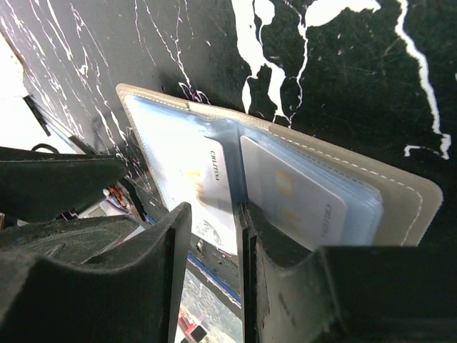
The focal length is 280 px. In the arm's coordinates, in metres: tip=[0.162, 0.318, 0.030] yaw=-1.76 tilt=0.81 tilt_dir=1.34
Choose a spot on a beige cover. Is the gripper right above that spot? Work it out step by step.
Beige cover: at (411, 198)
Where the gripper would land: (213, 205)
Error right in the picture ≈ 0.069 m
Error up in the picture ≈ 0.058 m
Picture right, in the arm's axes = (cos(yaw), sin(yaw)) = (cos(-1.76), sin(-1.76)) = (-0.188, -0.982)
Picture up, in the arm's axes = (-sin(yaw), cos(yaw)) = (0.982, -0.188)
Move = error right * picture right + error up * picture up = 0.069 * (-0.188, -0.982) + 0.058 * (0.982, -0.188) = (0.044, -0.079) m
New position = tip + move = (0.162, 0.318) + (0.044, -0.079) = (0.206, 0.239) m
Length of the move = sqrt(0.044^2 + (-0.079)^2) = 0.090 m
Lined up (within 0.02 m)? 0.090 >= 0.02, so no
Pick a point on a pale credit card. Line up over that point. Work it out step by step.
Pale credit card: at (305, 210)
Where the gripper would land: (213, 205)
Error right in the picture ≈ 0.045 m
Error up in the picture ≈ 0.037 m
Picture right, in the arm's axes = (cos(yaw), sin(yaw)) = (cos(-1.76), sin(-1.76)) = (-0.188, -0.982)
Picture up, in the arm's axes = (-sin(yaw), cos(yaw)) = (0.982, -0.188)
Move = error right * picture right + error up * picture up = 0.045 * (-0.188, -0.982) + 0.037 * (0.982, -0.188) = (0.028, -0.051) m
New position = tip + move = (0.162, 0.318) + (0.028, -0.051) = (0.190, 0.267) m
Length of the move = sqrt(0.028^2 + (-0.051)^2) = 0.058 m
Lined up before moving (within 0.02 m)? 0.058 >= 0.02, so no
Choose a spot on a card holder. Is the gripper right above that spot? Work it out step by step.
Card holder: at (386, 205)
Where the gripper would land: (213, 205)
Error right in the picture ≈ 0.066 m
Error up in the picture ≈ 0.051 m
Picture right, in the arm's axes = (cos(yaw), sin(yaw)) = (cos(-1.76), sin(-1.76)) = (-0.188, -0.982)
Picture up, in the arm's axes = (-sin(yaw), cos(yaw)) = (0.982, -0.188)
Move = error right * picture right + error up * picture up = 0.066 * (-0.188, -0.982) + 0.051 * (0.982, -0.188) = (0.038, -0.074) m
New position = tip + move = (0.162, 0.318) + (0.038, -0.074) = (0.200, 0.244) m
Length of the move = sqrt(0.038^2 + (-0.074)^2) = 0.083 m
Lined up (within 0.02 m)? 0.083 >= 0.02, so no
